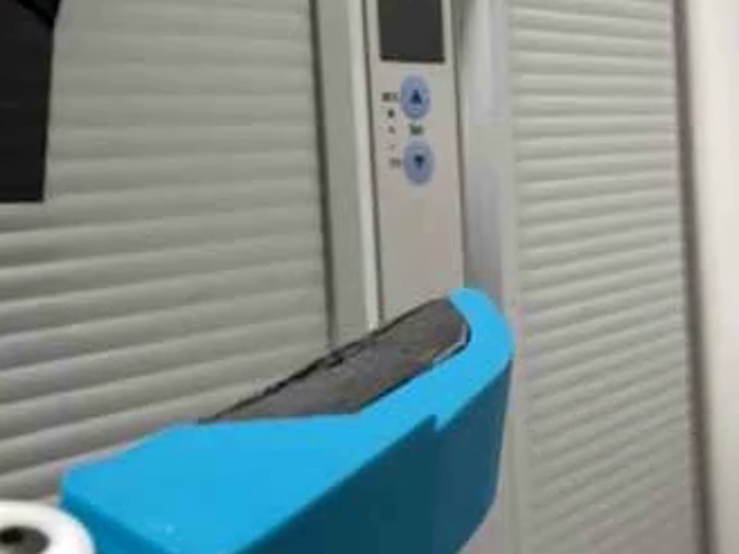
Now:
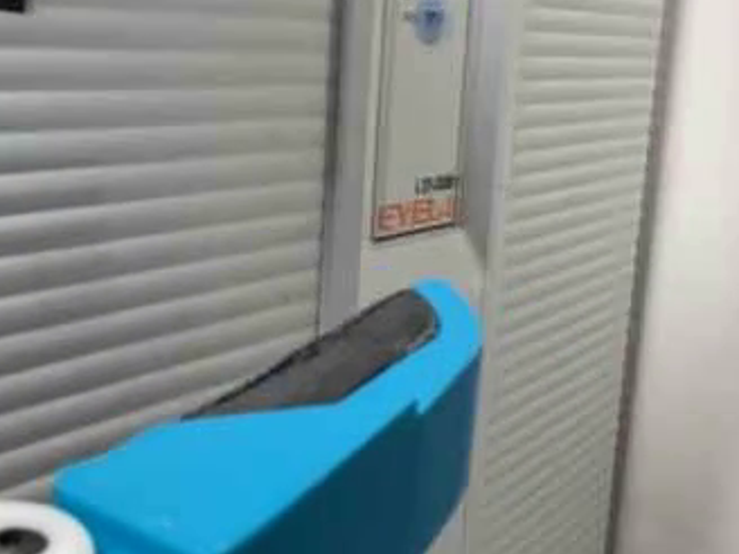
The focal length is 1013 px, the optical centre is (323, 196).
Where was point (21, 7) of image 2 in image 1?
[40, 198]
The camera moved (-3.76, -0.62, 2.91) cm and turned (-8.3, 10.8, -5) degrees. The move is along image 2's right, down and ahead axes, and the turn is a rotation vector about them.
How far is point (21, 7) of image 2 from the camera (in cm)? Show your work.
Match in image 1: (40, 198)
Lens distortion: small
Without the rotation = (40, 198) rotated by (8.3, -10.8, 5) degrees = (-178, 9)
Shift in x = -178 - 21 = -199 px
Pixels from centre = -178 - 323 = -501 px
Depth = (focal length × move right - pixels from centre × move ahead) / shift = (1013 × (-3.76) - (-501) × 2.91) / (-199) = (-3808.88 - (-1457.91)) / (-199) = -2350.97 / (-199) = 11.8 cm
